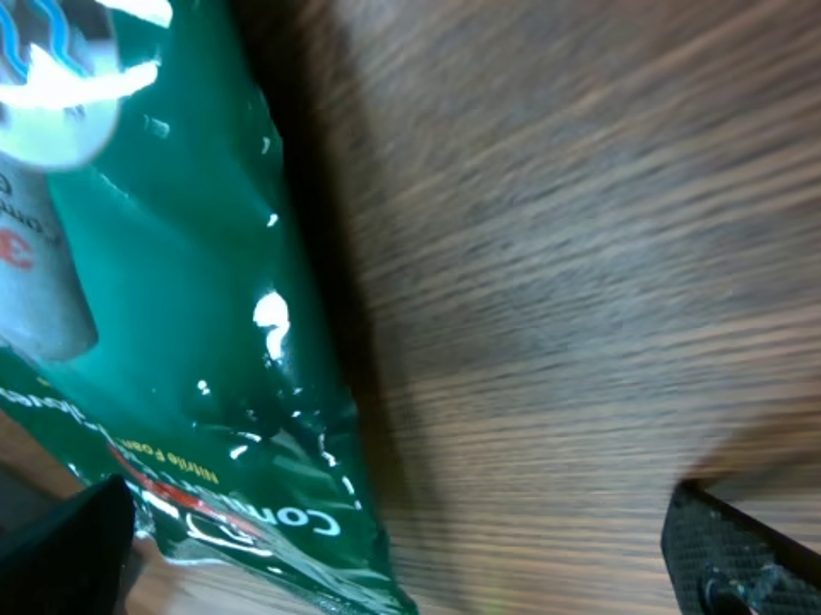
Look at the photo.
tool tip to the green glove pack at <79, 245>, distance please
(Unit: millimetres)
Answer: 64
